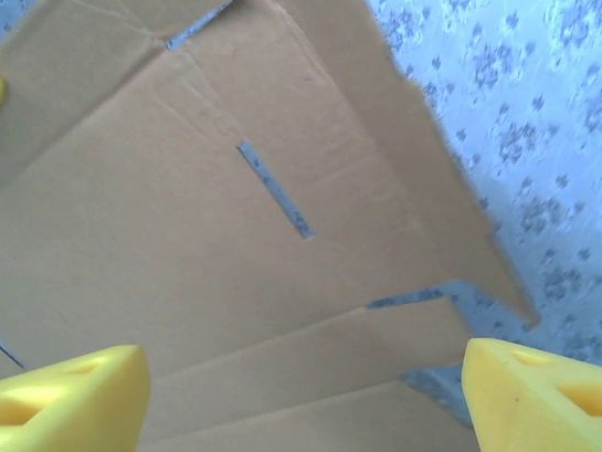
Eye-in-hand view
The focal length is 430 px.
For the fingertips to be even with the cardboard at pixel column 114, row 220, the arm must advance 146 mm.
Laterally, the cardboard at pixel column 114, row 220 lies away from the gripper tips by 106 mm to the left.
